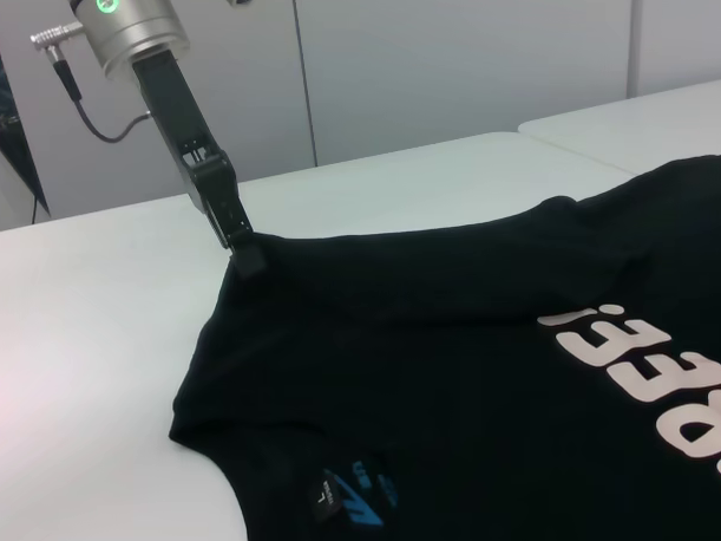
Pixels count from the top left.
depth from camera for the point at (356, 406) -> 0.365m or so.
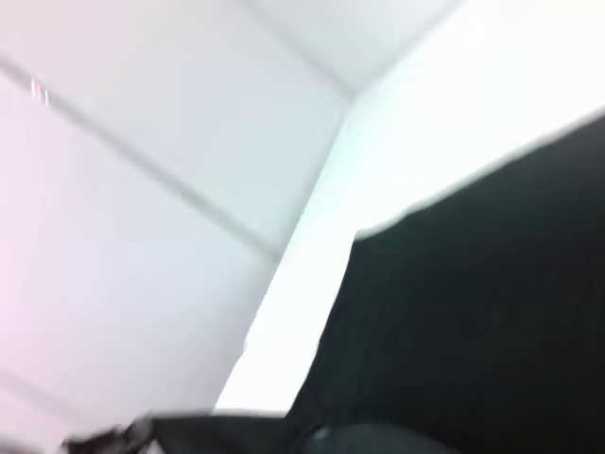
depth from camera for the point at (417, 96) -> 0.952m or so.
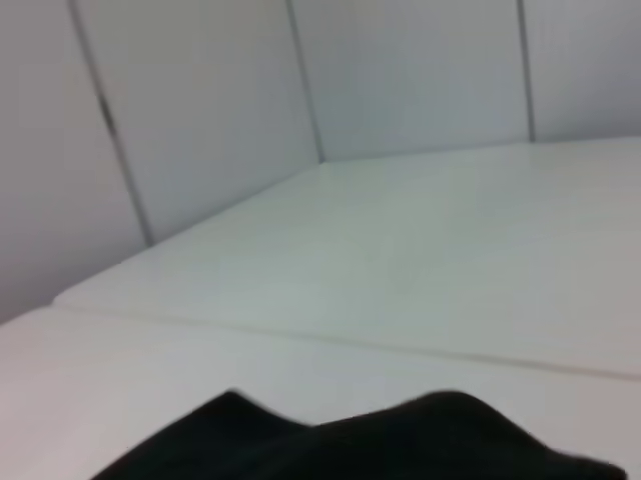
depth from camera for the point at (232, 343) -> 0.517m or so.
